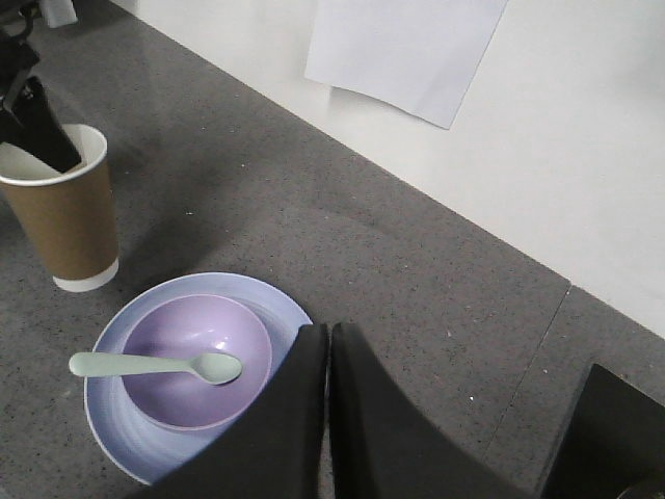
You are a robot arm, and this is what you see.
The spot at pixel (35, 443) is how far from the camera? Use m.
0.434 m

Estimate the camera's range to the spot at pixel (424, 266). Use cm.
64.2 cm

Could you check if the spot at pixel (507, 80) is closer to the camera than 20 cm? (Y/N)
N

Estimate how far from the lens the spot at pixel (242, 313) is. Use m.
0.493 m

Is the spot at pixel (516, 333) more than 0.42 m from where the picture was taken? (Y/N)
Y

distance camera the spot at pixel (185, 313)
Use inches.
19.5 in

